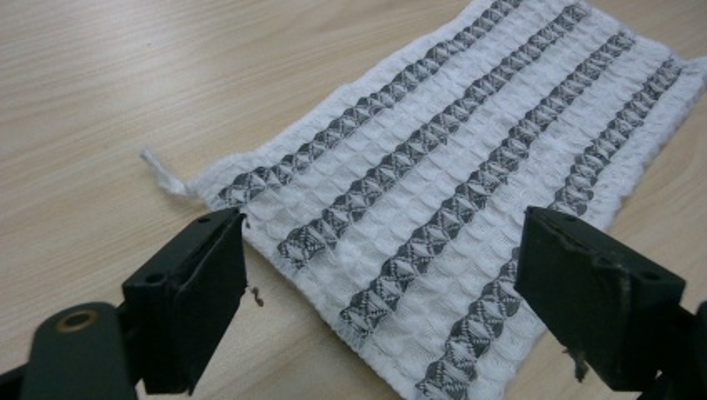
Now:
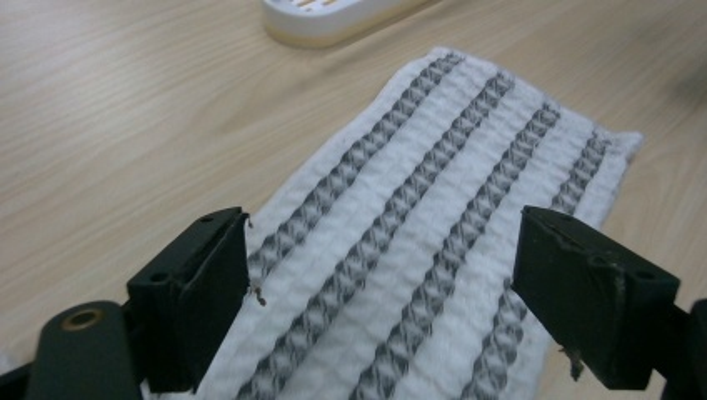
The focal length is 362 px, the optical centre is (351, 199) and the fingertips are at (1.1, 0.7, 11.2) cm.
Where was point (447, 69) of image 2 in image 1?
out of view
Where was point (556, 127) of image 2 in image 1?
[631, 50]
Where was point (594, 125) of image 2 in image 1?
[671, 53]
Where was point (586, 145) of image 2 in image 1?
[661, 66]
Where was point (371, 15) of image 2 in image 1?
out of view
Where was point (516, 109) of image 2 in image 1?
[591, 33]
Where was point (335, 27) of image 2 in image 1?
out of view
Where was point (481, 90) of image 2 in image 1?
[557, 16]
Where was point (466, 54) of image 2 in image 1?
out of view
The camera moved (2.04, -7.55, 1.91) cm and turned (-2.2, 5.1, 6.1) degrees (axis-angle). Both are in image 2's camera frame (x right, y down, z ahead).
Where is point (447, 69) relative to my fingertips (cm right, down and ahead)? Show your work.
Same point in image 1: out of view, so can't triangulate
Depth by eye ≈ 22.8 cm
Right of the camera = (x − centre x) × depth ÷ focal length = (447 − 351) × 22.8 ÷ 362 = 6.0 cm
Down from the camera = (y − centre y) × depth ÷ focal length = (69 − 199) × 22.8 ÷ 362 = -8.2 cm
From the fingertips = (right, down, depth) − fingertips = (6.0, -8.2, 22.8) − (1.1, 0.7, 11.2) = (4.9, -8.9, 11.6) cm
Is that point where the fingertips would close? no
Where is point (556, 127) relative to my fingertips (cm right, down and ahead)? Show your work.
Same point in image 1: (631, 50)
Lens distortion: small
With the camera's turn undone = (631, 50) rotated by (2.2, -5.1, -6.1) degrees = (570, 17)
Shift in y = 17 − 127 = -110 px
Pixels from centre = 17 − 199 = -182 px
Depth = (focal length × move down − pixels from centre × move ahead) ÷ shift = (362 × (-7.55) − (-182) × 1.91) ÷ (-110) = (-2733.1 − (-347.62)) ÷ (-110) = -2385.48 ÷ (-110) = 21.7 cm
Right of the camera = (x − centre x) × depth ÷ focal length = (556 − 351) × 21.7 ÷ 362 = 12.3 cm
Down from the camera = (y − centre y) × depth ÷ focal length = (127 − 199) × 21.7 ÷ 362 = -4.3 cm
From the fingertips = (right, down, depth) − fingertips = (12.3, -4.3, 21.7) − (1.1, 0.7, 11.2) = (11.2, -5.0, 10.5) cm
Is that point where the fingertips would close? no
